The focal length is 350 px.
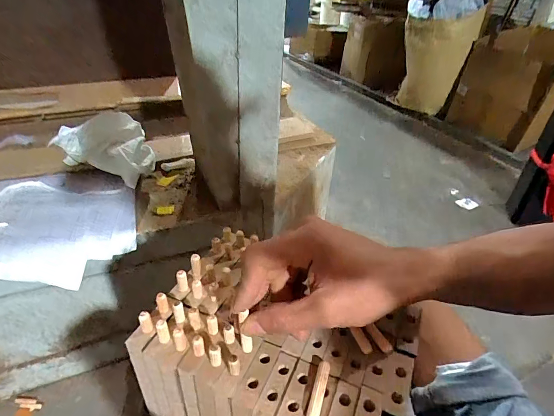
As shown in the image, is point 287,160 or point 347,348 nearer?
point 347,348

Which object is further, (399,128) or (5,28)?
(399,128)

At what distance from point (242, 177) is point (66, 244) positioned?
0.30 metres

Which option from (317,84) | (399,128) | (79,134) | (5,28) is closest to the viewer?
(79,134)

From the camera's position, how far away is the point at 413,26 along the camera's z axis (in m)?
1.77

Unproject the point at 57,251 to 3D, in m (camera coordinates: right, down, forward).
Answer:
(-0.341, 0.068, 0.542)

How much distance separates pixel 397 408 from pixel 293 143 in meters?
0.75

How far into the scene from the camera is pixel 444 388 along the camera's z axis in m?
0.48

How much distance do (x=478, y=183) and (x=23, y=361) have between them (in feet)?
5.13

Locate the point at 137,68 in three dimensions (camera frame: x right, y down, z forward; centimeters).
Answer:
(-41.0, -40.9, 102.9)

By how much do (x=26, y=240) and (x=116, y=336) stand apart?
27.0cm

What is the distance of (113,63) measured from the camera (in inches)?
41.04

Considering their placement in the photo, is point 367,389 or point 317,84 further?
point 317,84

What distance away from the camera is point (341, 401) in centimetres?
23.8

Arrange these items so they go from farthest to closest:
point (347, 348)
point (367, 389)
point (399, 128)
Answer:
point (399, 128), point (347, 348), point (367, 389)

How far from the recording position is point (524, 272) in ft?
0.99

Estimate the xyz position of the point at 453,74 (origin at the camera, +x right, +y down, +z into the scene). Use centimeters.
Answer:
(100.8, -76.4, 204.4)

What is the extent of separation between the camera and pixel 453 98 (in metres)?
1.83

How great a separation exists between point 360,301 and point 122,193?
55.9 centimetres

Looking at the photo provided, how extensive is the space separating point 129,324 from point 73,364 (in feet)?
0.45

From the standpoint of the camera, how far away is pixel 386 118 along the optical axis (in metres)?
2.02

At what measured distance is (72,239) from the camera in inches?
22.08

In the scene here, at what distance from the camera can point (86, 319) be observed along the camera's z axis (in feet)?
2.15
